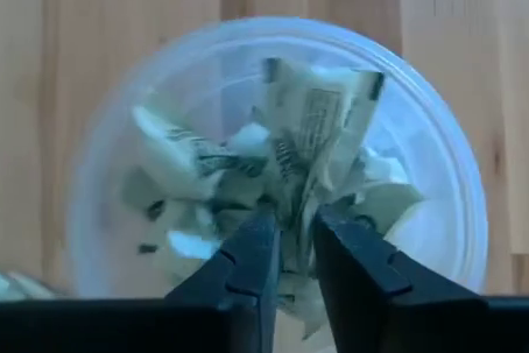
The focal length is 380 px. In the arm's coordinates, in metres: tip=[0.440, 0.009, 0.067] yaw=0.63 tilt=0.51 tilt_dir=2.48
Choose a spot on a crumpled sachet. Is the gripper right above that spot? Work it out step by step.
Crumpled sachet: at (318, 117)
Spot straight below the gripper: (299, 216)
Offset right in the image ≈ 0.006 m
Offset up in the image ≈ 0.027 m
Image right, in the arm's axes = (cos(yaw), sin(yaw)) = (cos(0.63), sin(0.63)) = (0.808, 0.589)
Image up, in the arm's axes = (-sin(yaw), cos(yaw)) = (-0.589, 0.808)
Move = offset right * image right + offset up * image up = 0.006 * (0.808, 0.589) + 0.027 * (-0.589, 0.808) = (-0.011, 0.025) m
Target = tip + move = (0.440, 0.009) + (-0.011, 0.025) = (0.429, 0.034) m
Length of the move = sqrt((-0.011)^2 + 0.025^2) = 0.027 m
Lined up (within 0.02 m)? 0.027 >= 0.02, so no
